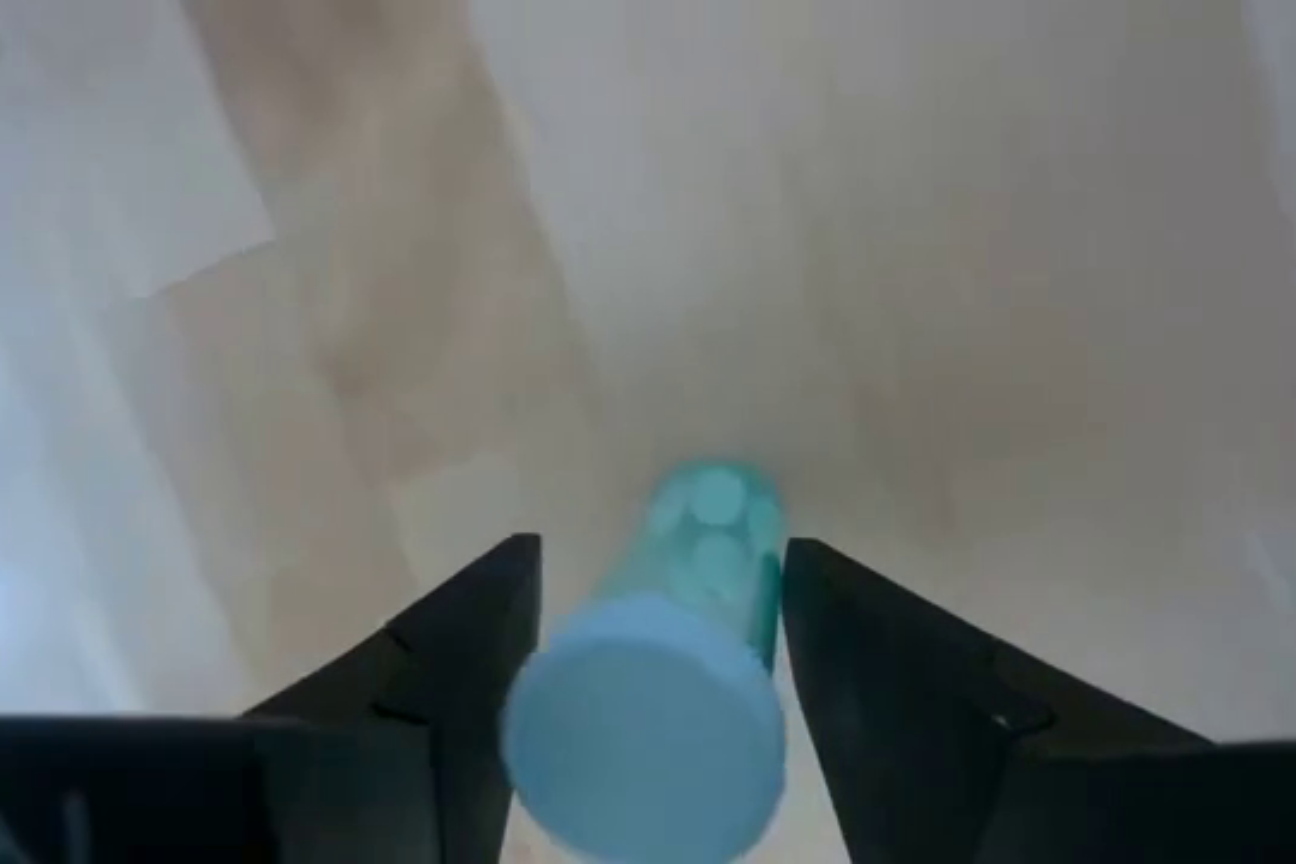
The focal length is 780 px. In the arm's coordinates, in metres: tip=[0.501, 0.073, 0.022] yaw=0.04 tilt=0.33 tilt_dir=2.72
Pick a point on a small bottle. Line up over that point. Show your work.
Small bottle: pixel (646, 718)
Going straight down, the gripper lands at: (666, 575)
Error right in the image ≈ 0.006 m (measured in the arm's xy plane; from this camera angle, the point appears left of the landing spot)
Error up in the image ≈ 0.001 m
Image right, in the arm's axes = (cos(yaw), sin(yaw)) = (cos(0.04), sin(0.04)) = (0.999, 0.040)
Image up, in the arm's axes = (-sin(yaw), cos(yaw)) = (-0.040, 0.999)
Move = error right * image right + error up * image up = 0.006 * (0.999, 0.040) + 0.001 * (-0.040, 0.999) = (0.006, 0.001) m
New position = tip + move = (0.501, 0.073) + (0.006, 0.001) = (0.507, 0.074) m
Length of the move = sqrt(0.006^2 + 0.001^2) = 0.006 m
Lined up before moving (within 0.02 m)? 0.006 < 0.02, so yes
